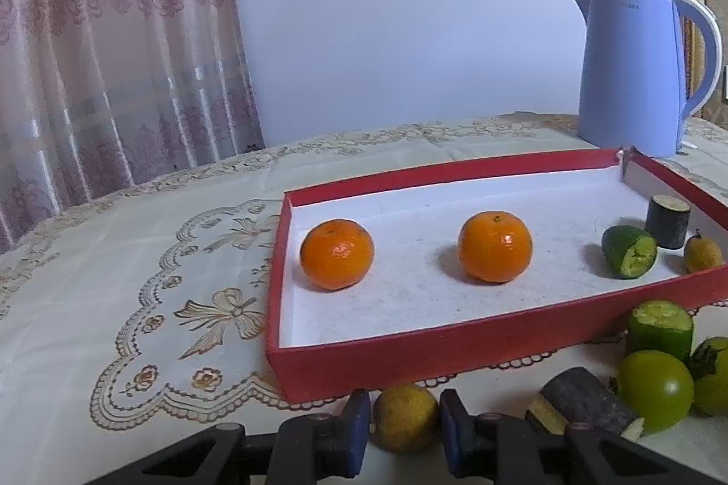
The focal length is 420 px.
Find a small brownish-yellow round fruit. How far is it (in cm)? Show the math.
Position in the image: (407, 412)
Edge pixels: (406, 384), (406, 451)
Apparent span = 451 - 384 = 67 px
Real span ~ 2.5 cm
Distance = focal length * real span / apparent span = 420 * 2.5 / 67 = 15.7 cm
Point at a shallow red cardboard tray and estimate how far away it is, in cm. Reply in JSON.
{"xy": [320, 370], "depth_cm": 16.8}
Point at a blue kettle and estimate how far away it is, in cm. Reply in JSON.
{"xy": [633, 101], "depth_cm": 42.2}
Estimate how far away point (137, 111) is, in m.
0.749
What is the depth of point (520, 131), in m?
0.532
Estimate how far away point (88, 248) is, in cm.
35.9
